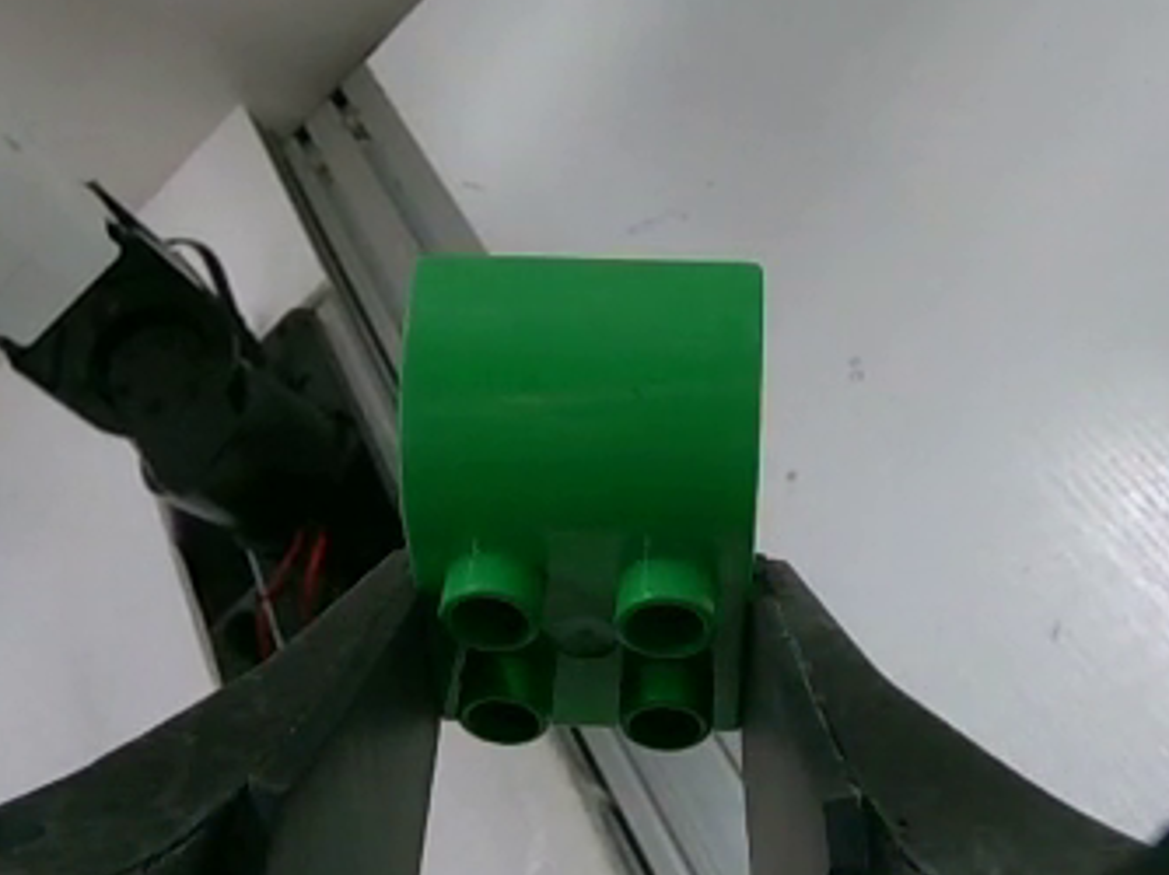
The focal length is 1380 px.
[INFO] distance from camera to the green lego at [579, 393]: 4.7 inches
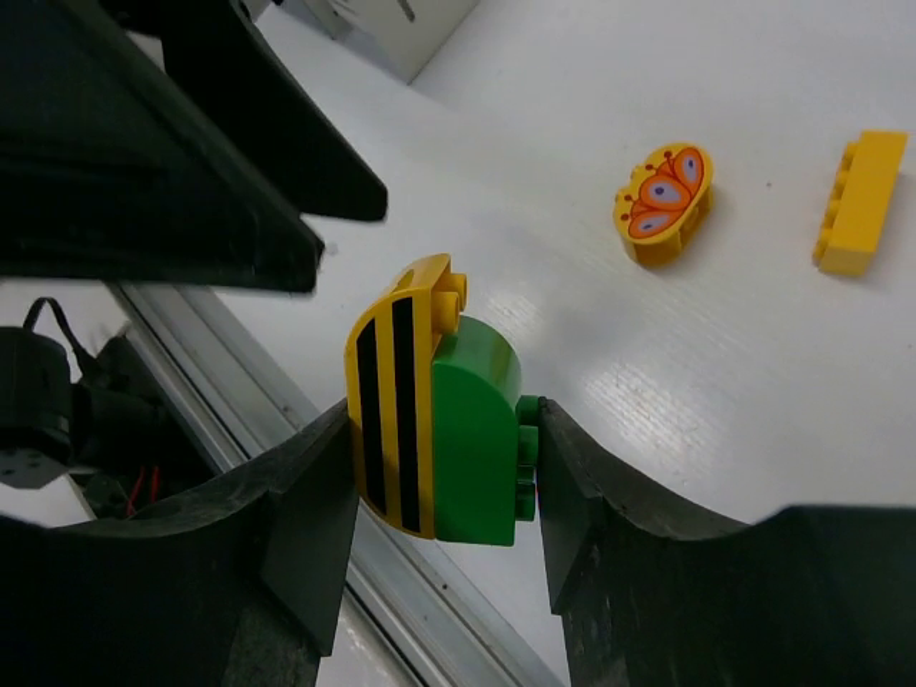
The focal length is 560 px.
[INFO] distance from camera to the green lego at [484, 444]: 4.9 inches
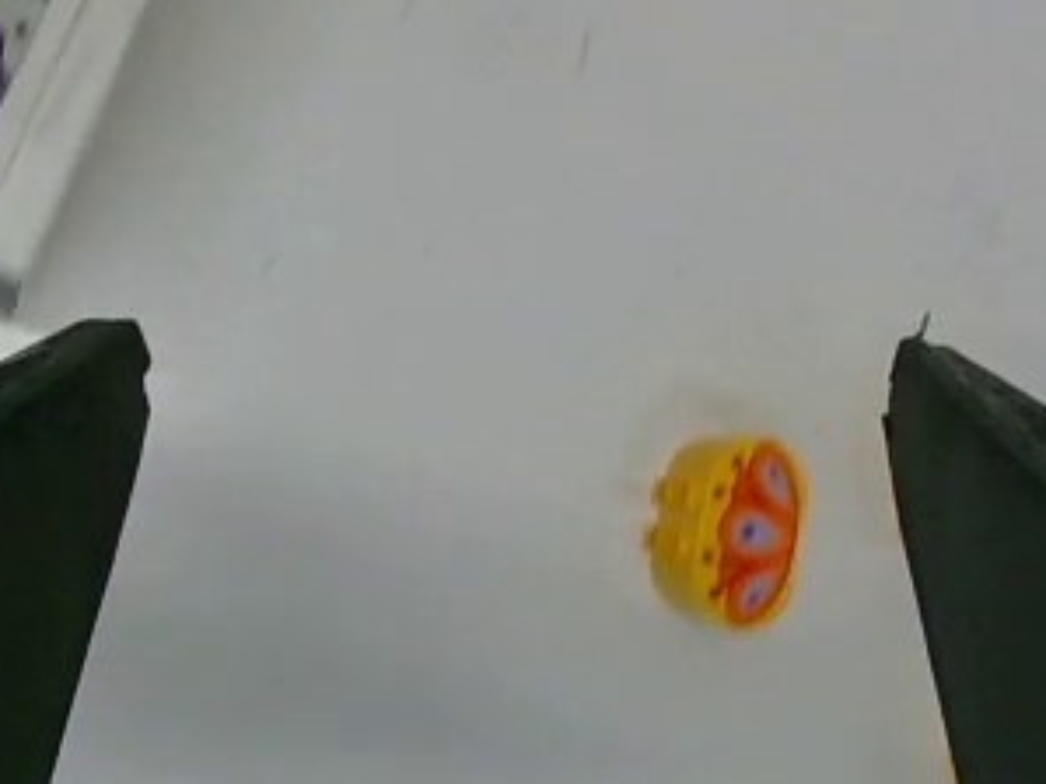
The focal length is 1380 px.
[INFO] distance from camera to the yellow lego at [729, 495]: 17.6 inches
